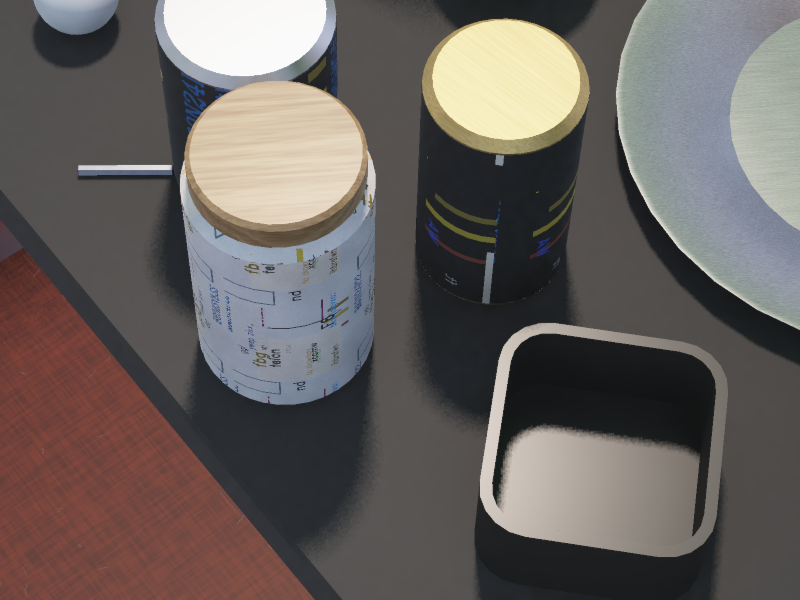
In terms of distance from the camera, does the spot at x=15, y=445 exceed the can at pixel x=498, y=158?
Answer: yes
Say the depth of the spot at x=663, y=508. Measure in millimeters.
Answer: 884 mm
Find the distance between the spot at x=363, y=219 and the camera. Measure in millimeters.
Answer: 818 mm
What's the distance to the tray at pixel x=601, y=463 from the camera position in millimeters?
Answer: 894 mm
